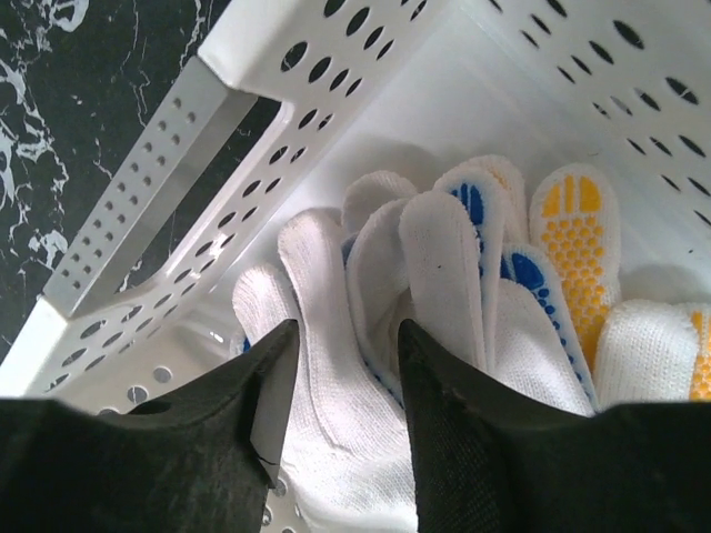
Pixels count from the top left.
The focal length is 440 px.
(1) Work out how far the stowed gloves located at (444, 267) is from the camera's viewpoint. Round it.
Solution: Around 0.13 m
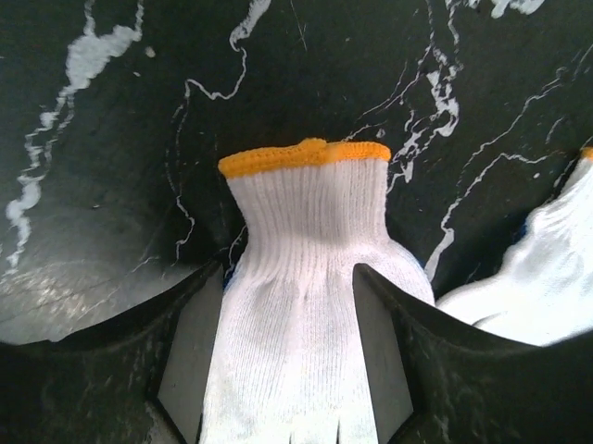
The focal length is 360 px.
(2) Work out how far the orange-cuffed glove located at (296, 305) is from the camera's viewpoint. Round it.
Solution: Around 0.16 m
